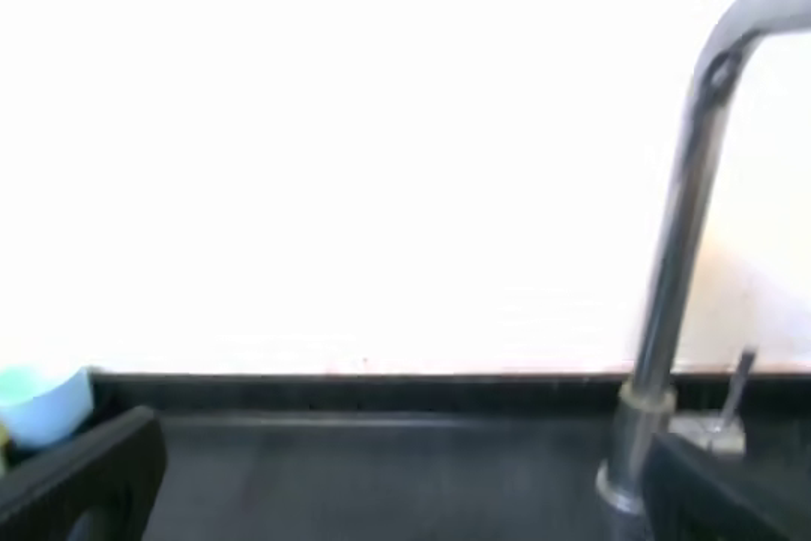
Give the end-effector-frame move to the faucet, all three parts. right: 7 in / up: 2 in / forward: 8 in
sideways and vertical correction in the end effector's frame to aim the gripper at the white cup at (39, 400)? left: 12 in / down: 8 in
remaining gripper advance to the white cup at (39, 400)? 9 in
